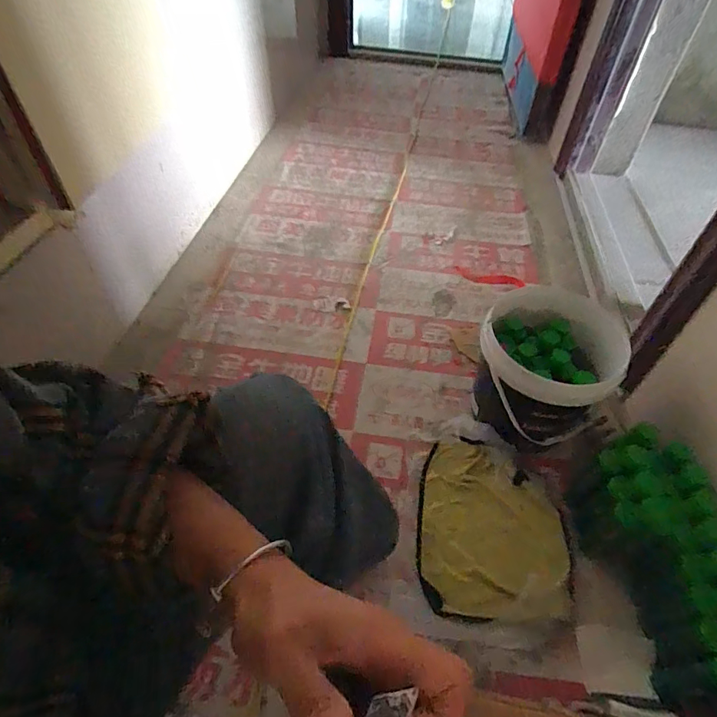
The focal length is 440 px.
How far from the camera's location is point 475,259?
1454mm

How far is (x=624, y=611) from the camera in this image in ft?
2.335

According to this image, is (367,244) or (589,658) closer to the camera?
(589,658)

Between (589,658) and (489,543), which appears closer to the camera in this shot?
(589,658)

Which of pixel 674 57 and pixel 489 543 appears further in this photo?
pixel 674 57

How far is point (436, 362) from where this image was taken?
1.139 meters

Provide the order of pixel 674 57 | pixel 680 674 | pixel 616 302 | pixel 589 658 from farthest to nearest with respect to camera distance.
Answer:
pixel 674 57 > pixel 616 302 > pixel 589 658 > pixel 680 674

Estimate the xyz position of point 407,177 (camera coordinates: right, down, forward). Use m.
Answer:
(0.202, -0.732, 1.781)

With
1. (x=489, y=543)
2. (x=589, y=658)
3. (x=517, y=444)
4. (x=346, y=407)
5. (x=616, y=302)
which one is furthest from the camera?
(x=616, y=302)

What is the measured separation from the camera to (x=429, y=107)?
2392 millimetres

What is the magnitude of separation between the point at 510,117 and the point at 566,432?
2.067 metres

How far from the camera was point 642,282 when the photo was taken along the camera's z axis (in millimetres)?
1307

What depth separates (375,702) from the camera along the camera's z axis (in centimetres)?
18.1

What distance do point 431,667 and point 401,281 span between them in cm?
122.2

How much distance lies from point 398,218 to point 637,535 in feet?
4.057

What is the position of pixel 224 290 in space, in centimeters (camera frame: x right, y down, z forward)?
(-40.1, -20.7, 136.8)

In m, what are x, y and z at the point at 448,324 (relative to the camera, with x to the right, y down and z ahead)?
(0.256, -0.097, 1.230)

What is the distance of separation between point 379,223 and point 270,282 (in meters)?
0.475

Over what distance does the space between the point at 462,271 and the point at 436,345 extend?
37.2cm

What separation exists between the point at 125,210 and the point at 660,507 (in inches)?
52.79

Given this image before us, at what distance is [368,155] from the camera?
200.1 cm

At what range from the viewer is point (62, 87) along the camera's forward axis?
2.954ft

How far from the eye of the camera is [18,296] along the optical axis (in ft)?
3.597
